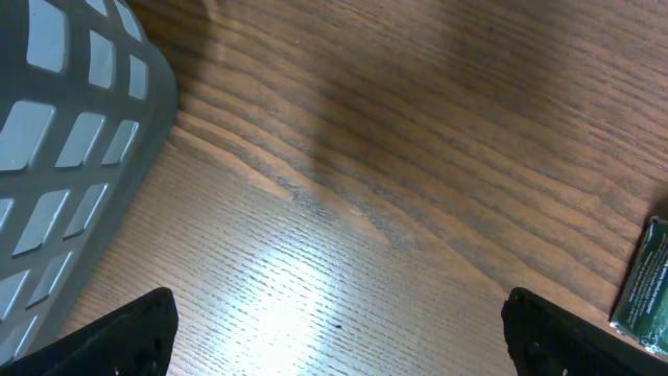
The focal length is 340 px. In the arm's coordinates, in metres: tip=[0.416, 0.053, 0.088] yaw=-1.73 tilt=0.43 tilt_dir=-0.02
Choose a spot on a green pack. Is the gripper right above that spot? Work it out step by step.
Green pack: pixel (639, 322)
Where the gripper would land: (346, 242)
Offset right in the picture ≈ 0.150 m
Offset up in the picture ≈ -0.035 m
Picture right, in the arm's axes = (cos(yaw), sin(yaw)) = (cos(-1.73), sin(-1.73)) = (-0.159, -0.987)
Picture up, in the arm's axes = (-sin(yaw), cos(yaw)) = (0.987, -0.159)
Move = offset right * picture right + offset up * picture up = 0.150 * (-0.159, -0.987) + (-0.035) * (0.987, -0.159) = (-0.058, -0.142) m
Goal = tip + move = (0.416, 0.053) + (-0.058, -0.142) = (0.358, -0.089) m
Length of the move = sqrt((-0.058)^2 + (-0.142)^2) = 0.153 m
Lined up (within 0.02 m)? 0.153 >= 0.02, so no
